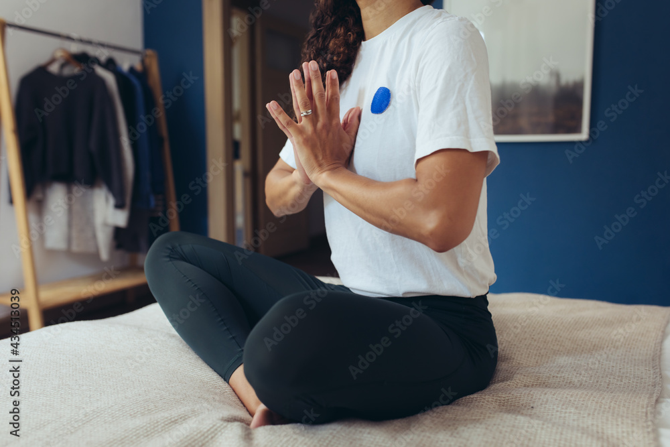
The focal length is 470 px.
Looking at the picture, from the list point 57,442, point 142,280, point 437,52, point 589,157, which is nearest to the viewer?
point 57,442

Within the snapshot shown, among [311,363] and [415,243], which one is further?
[415,243]

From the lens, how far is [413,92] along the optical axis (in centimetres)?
86

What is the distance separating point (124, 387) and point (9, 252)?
7.37 feet

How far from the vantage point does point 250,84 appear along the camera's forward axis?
4.27 meters

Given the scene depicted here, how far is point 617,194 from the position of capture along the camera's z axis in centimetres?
217

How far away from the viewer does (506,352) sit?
990 mm

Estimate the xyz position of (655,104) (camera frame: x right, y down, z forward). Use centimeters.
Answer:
(143, -53, 207)

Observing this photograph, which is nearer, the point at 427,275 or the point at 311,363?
the point at 311,363

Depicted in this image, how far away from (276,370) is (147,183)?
241 cm

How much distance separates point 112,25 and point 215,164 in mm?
1138

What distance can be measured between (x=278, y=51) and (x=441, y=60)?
14.0ft

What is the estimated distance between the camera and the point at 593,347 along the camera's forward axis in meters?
0.99

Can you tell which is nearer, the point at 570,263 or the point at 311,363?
the point at 311,363

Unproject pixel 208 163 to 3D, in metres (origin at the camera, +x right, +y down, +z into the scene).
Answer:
(-0.87, -0.41, 3.19)

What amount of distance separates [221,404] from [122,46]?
3165 mm

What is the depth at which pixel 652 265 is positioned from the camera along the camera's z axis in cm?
213

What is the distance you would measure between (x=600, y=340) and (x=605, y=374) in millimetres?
195

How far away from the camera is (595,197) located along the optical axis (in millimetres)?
2209

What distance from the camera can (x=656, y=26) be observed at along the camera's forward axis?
2.04 metres

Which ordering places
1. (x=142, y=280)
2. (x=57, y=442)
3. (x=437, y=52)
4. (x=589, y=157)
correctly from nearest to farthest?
(x=57, y=442)
(x=437, y=52)
(x=589, y=157)
(x=142, y=280)

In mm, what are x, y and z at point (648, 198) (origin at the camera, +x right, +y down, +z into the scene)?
(1423, -113, 2115)

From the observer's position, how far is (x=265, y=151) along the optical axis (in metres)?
4.48
